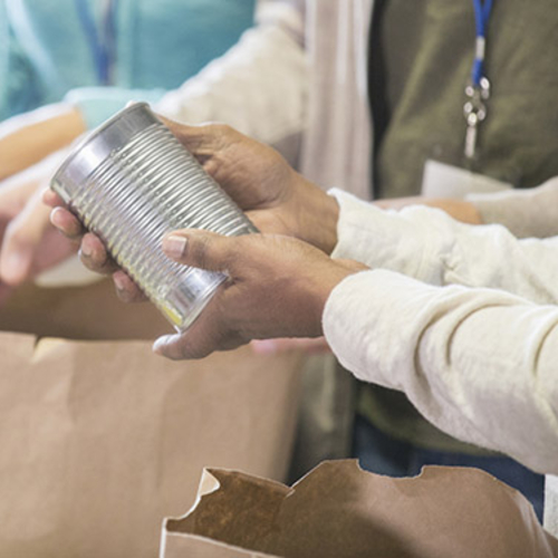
Input: What's the camera's distance to the surface at x=462, y=296? Reply in plain English.
Output: 83.9 cm or so.
Input: How far from the metal clip @ x=474, y=113 is the metal can @ x=147, y=205? Reply in plain English.
Output: Roughly 38.6 cm in a straight line.
Input: What's the camera's distance to the can lid? Reply in plain English.
Output: Looks like 89.6 cm.
Input: Which of the metal clip and the metal can @ x=147, y=205 is at the greater distance from the camera? Reply in plain English.
Output: Probably the metal clip.
Input: camera to the surface at x=478, y=204 distance pls
Reply in plain English.
Output: Close to 115.1 cm.
Input: Which one is deeper in the image, the surface at x=94, y=76 or the surface at x=549, y=67? Reply in plain English.
Output: It's the surface at x=94, y=76.
Input: Measure the straight-line distance from the surface at x=478, y=204 to the can lid @ x=100, y=146. Reply in plain English.
Output: I get 36.0 cm.
